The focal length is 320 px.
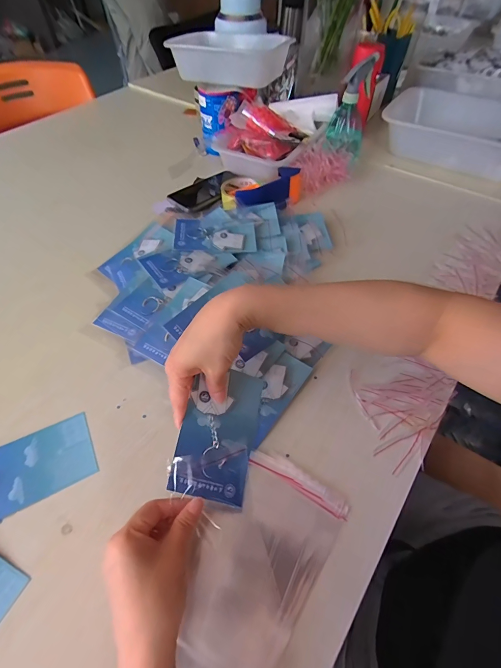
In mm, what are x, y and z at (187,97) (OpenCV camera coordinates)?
(-190, -698, 959)

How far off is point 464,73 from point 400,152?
0.487 m

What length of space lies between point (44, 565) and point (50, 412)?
0.165 metres

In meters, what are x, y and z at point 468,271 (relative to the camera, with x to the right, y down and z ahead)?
(0.364, -0.102, 0.544)

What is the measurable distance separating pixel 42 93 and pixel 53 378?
1.074m

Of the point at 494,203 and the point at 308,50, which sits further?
the point at 308,50

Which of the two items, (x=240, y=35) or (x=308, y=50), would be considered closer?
(x=240, y=35)

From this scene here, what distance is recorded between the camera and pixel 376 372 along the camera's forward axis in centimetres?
42.8

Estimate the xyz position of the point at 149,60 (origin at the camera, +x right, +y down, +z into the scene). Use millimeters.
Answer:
(-543, -1465, 1736)

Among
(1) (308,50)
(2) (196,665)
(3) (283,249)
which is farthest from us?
(1) (308,50)

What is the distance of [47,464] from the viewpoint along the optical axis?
13.78 inches

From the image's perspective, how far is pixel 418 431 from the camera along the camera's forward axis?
0.378 metres

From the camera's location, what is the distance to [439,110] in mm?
864

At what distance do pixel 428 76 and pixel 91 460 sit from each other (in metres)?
1.353

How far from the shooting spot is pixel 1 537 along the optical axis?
0.308 meters

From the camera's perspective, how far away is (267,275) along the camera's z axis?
48.1cm

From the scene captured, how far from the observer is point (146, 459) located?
355 mm

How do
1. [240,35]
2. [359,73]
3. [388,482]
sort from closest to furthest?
[388,482] < [359,73] < [240,35]

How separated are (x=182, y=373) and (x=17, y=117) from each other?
3.984ft

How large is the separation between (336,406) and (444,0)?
6.612 feet

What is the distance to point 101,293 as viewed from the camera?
510 millimetres

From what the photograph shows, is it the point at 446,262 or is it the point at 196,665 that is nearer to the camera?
the point at 196,665

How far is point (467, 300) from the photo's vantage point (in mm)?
294
